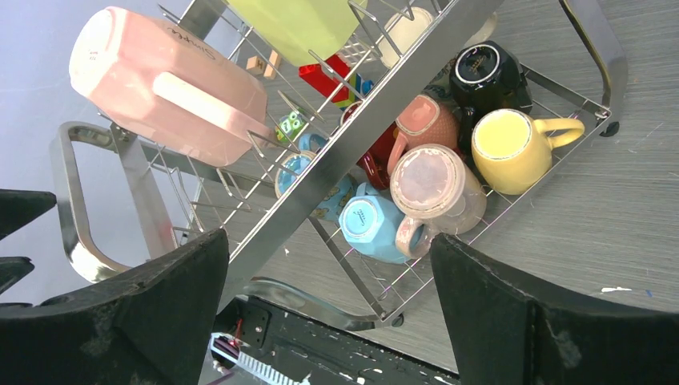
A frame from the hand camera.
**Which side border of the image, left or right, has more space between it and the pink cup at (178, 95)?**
right

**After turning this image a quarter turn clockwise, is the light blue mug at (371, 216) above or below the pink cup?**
below

